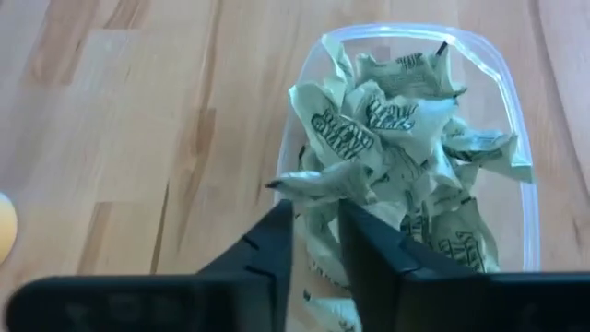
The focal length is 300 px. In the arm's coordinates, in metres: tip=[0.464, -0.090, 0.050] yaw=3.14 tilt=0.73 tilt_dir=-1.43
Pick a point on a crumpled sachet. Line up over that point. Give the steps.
Crumpled sachet: pixel (317, 183)
Where the gripper would land: (322, 220)
Error right in the image ≈ -0.001 m
Error up in the image ≈ 0.012 m
Image right, in the arm's axes = (cos(yaw), sin(yaw)) = (cos(3.14), sin(3.14)) = (-1.000, 0.002)
Image up, in the arm's axes = (-sin(yaw), cos(yaw)) = (-0.002, -1.000)
Move = error right * image right + error up * image up = -0.001 * (-1.000, 0.002) + 0.012 * (-0.002, -1.000) = (0.001, -0.012) m
New position = tip + move = (0.464, -0.090) + (0.001, -0.012) = (0.465, -0.102) m
Length of the move = sqrt(0.001^2 + (-0.012)^2) = 0.012 m
Already lined up (within 0.02 m)? 0.012 < 0.02, so yes
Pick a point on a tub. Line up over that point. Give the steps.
Tub: pixel (516, 120)
Where the gripper would land: (322, 220)
Error right in the image ≈ 0.111 m
Error up in the image ≈ 0.062 m
Image right, in the arm's axes = (cos(yaw), sin(yaw)) = (cos(3.14), sin(3.14)) = (-1.000, 0.002)
Image up, in the arm's axes = (-sin(yaw), cos(yaw)) = (-0.002, -1.000)
Move = error right * image right + error up * image up = 0.111 * (-1.000, 0.002) + 0.062 * (-0.002, -1.000) = (-0.111, -0.062) m
New position = tip + move = (0.464, -0.090) + (-0.111, -0.062) = (0.353, -0.152) m
Length of the move = sqrt((-0.111)^2 + (-0.062)^2) = 0.127 m
Already lined up (within 0.02 m)? 0.127 >= 0.02, so no
